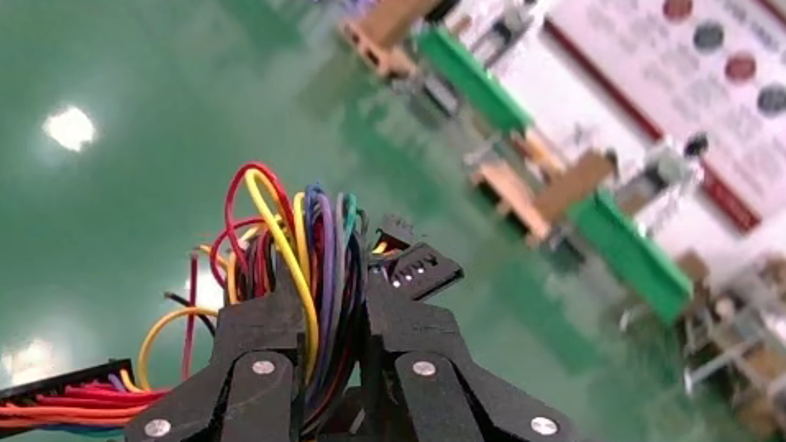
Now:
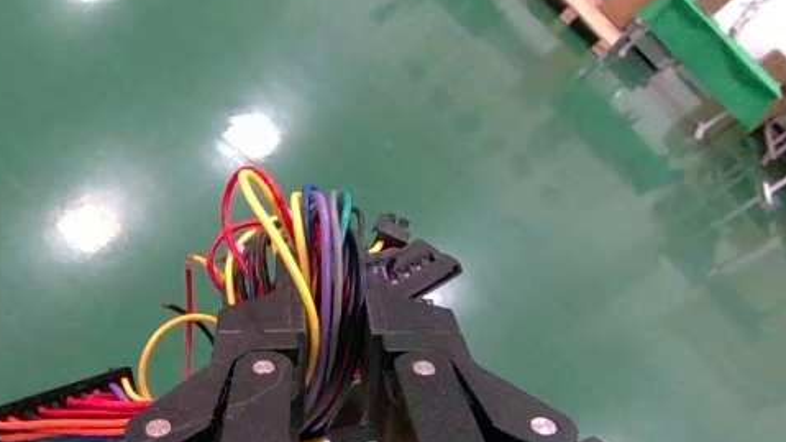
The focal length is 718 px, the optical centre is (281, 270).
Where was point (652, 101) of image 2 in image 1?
[580, 289]
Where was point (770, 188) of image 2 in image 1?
[690, 378]
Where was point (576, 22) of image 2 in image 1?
[511, 214]
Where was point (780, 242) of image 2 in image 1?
[703, 430]
